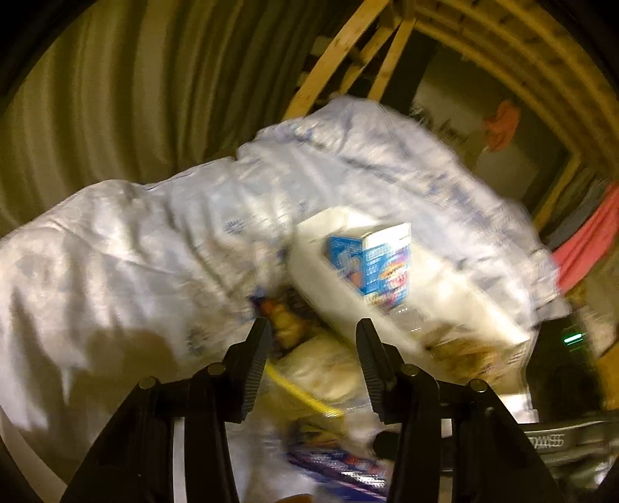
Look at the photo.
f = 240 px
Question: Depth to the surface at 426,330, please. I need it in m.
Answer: 0.285 m

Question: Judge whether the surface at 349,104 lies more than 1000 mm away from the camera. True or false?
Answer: False

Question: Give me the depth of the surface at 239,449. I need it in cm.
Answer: 11.5 cm

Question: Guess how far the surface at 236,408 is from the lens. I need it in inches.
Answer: 2.7 in

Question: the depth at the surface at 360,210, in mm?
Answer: 506 mm

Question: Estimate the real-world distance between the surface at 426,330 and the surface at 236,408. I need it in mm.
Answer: 282 mm

